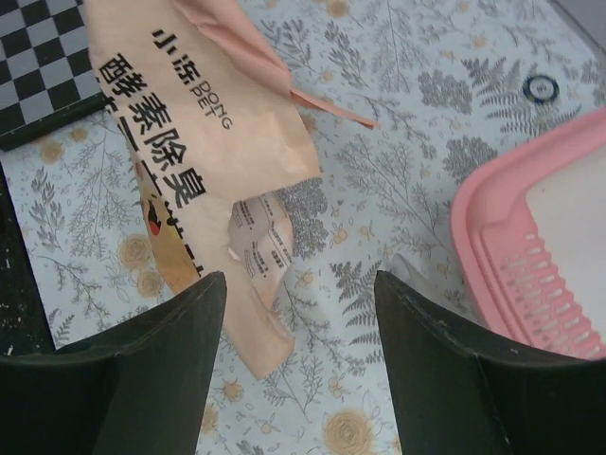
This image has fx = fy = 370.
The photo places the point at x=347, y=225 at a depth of 40.4 centimeters.
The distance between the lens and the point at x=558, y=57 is 44.5 centimeters.
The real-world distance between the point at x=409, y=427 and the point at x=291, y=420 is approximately 28.5 centimeters.
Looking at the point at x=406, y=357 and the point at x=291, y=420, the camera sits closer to the point at x=406, y=357.
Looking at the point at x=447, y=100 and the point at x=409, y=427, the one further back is the point at x=447, y=100.
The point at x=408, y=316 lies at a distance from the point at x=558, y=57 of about 50.0 centimeters.
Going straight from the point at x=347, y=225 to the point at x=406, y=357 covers 30.2 centimeters.
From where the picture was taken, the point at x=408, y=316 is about 10.3 centimeters away.
